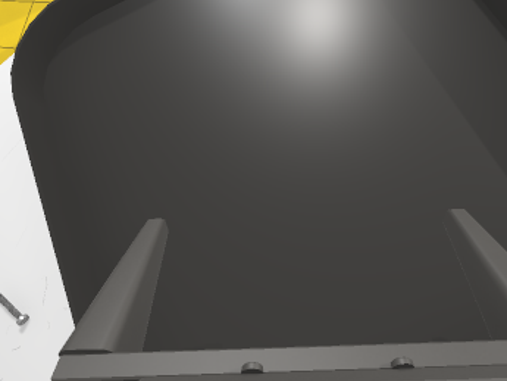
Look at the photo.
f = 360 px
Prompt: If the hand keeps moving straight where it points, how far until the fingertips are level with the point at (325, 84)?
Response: 96 mm

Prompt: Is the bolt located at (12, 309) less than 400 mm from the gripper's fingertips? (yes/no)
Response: yes

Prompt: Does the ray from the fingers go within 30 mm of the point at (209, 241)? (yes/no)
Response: no

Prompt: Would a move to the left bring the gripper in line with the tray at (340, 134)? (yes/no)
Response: no

